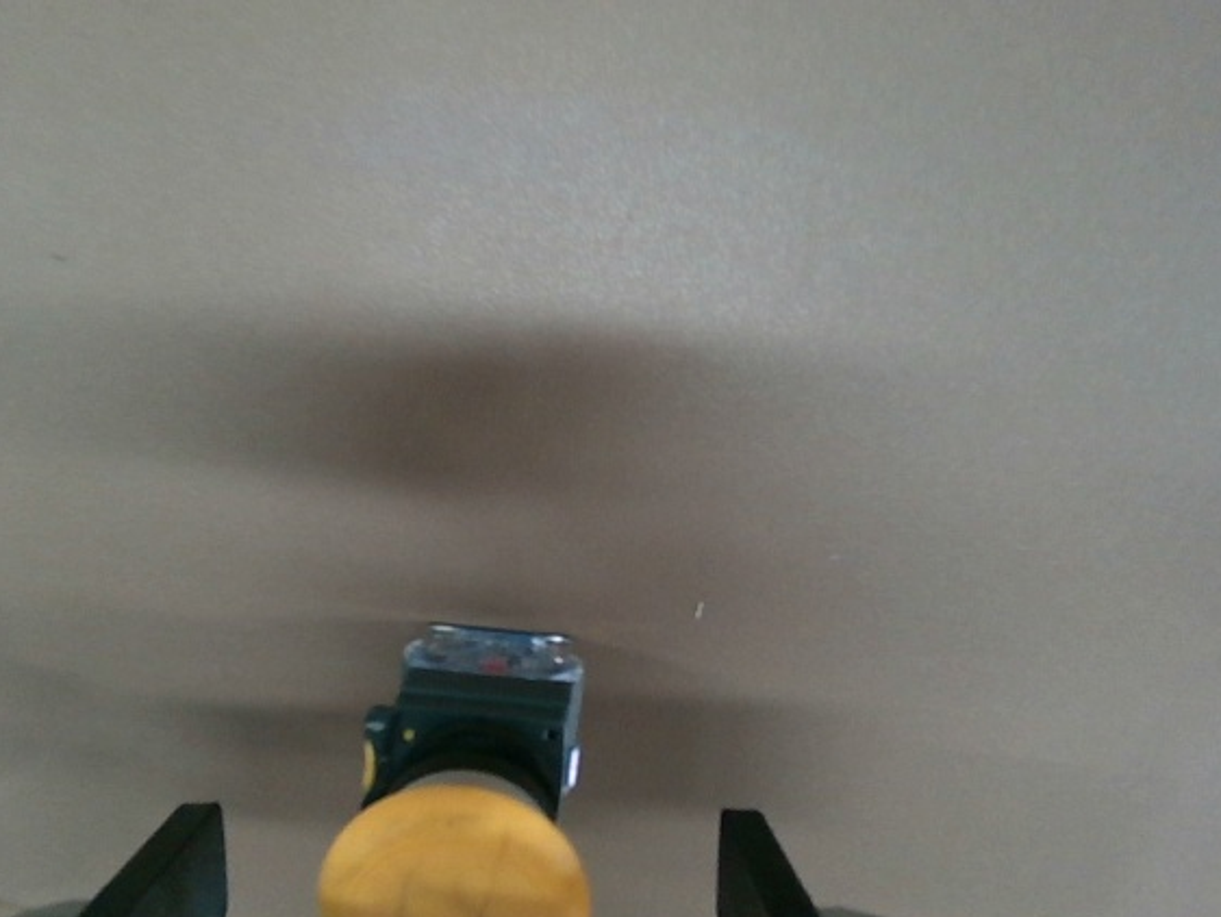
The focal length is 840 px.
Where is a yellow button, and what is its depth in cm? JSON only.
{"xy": [450, 885], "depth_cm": 11.3}
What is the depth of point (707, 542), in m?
0.178
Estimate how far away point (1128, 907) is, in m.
0.196
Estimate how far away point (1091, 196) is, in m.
0.160
